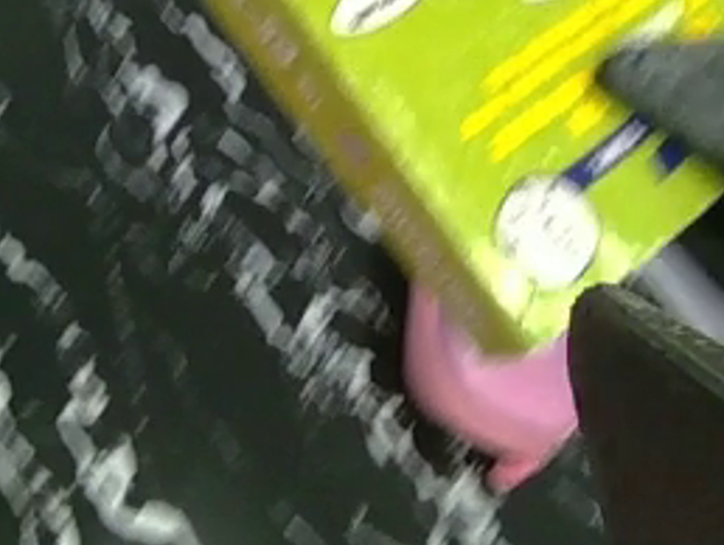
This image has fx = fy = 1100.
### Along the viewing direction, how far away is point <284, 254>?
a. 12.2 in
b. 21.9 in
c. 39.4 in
b

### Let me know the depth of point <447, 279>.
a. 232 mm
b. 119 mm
a

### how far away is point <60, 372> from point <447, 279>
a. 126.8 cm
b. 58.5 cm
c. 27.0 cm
c

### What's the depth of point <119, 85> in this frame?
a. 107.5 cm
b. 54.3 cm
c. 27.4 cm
b

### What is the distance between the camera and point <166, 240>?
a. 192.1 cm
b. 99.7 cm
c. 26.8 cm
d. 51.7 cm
d

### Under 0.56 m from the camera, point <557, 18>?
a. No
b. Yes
b

